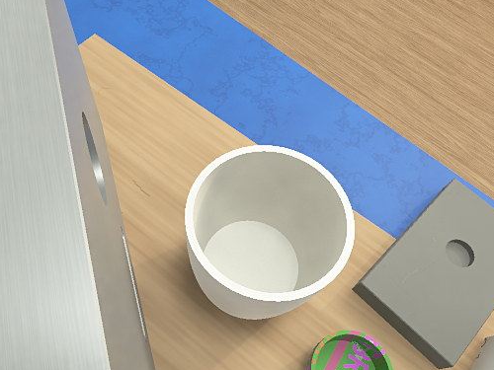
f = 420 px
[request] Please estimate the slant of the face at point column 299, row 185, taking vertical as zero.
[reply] 2°
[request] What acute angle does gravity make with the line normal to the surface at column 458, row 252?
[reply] 1°
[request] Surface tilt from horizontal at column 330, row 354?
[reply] 0°
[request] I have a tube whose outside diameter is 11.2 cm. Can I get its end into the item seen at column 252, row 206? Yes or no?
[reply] no
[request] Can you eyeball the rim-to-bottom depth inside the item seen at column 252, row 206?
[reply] 6.3 cm
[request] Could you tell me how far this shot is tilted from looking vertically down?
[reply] 30°
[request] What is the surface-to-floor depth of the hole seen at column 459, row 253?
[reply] 0.4 cm
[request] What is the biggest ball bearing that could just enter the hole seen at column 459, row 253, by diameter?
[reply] 1.6 cm
